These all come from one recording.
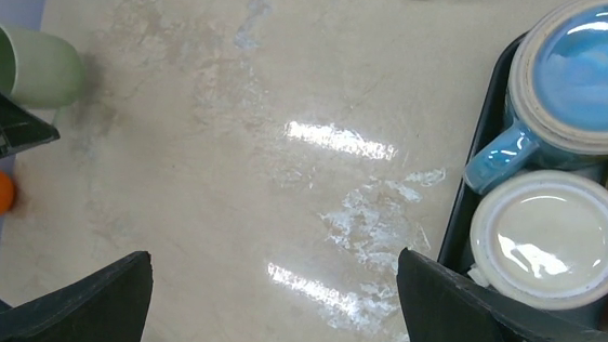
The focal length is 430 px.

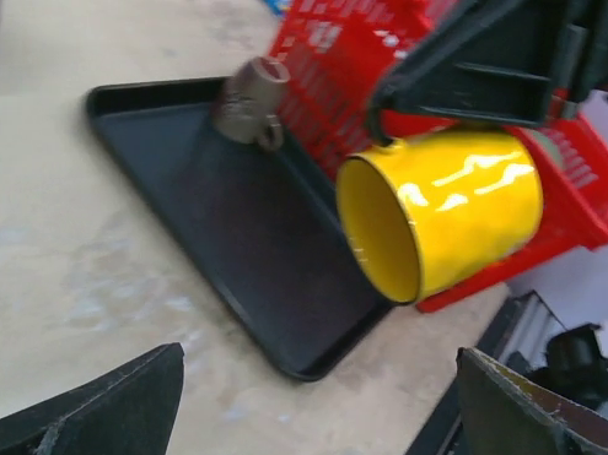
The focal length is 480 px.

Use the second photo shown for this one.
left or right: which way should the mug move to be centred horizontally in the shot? Left
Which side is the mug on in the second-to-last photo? Left
